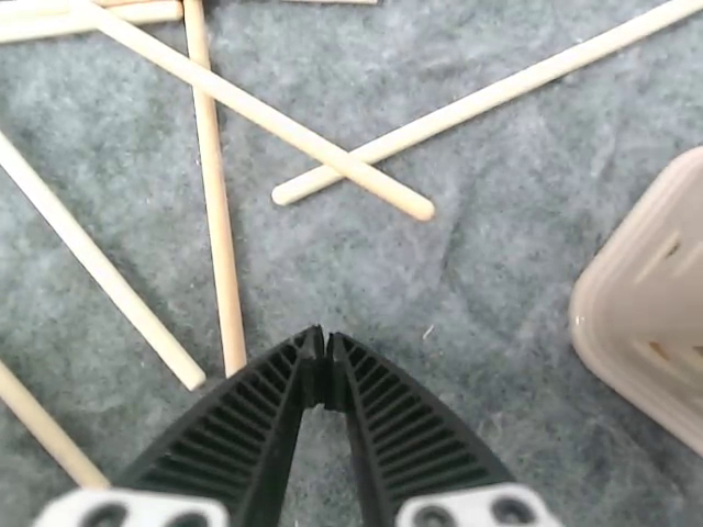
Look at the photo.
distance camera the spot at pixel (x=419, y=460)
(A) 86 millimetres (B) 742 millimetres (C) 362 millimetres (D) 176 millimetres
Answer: A
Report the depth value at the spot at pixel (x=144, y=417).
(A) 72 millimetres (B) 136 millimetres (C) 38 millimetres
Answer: B
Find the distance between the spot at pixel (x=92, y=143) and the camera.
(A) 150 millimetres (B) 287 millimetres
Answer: A
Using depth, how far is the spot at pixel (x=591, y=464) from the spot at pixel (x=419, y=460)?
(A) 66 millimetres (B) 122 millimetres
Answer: A
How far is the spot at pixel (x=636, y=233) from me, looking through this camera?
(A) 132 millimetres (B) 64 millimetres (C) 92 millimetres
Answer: A
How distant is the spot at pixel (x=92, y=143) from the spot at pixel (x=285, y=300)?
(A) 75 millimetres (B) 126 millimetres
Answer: A
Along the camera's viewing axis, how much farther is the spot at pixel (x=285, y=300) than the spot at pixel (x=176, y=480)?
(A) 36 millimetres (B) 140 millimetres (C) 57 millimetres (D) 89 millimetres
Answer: C
